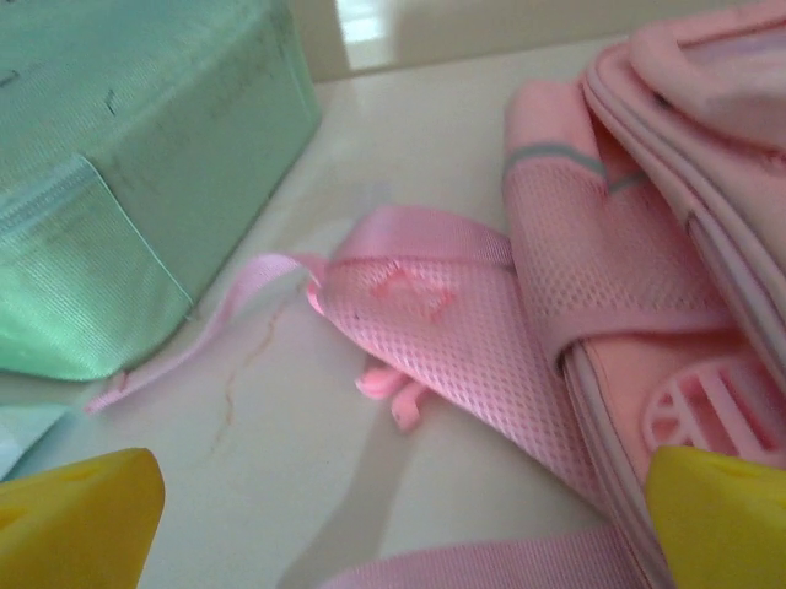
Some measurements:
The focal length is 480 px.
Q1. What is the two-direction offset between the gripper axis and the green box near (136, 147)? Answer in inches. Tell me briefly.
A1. Move 4.4 inches left and 1.4 inches up.

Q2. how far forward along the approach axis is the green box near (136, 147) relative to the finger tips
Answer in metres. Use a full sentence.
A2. Ignoring sideways offset, the green box near (136, 147) is ahead of the fingertips along the gripper's pointing direction by 0.141 metres.

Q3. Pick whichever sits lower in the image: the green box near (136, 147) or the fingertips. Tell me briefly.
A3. In the image, the fingertips appear lower than the green box near (136, 147).

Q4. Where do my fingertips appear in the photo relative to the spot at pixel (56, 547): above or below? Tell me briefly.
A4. In the photo, the fingertips are above the spot at pixel (56, 547).

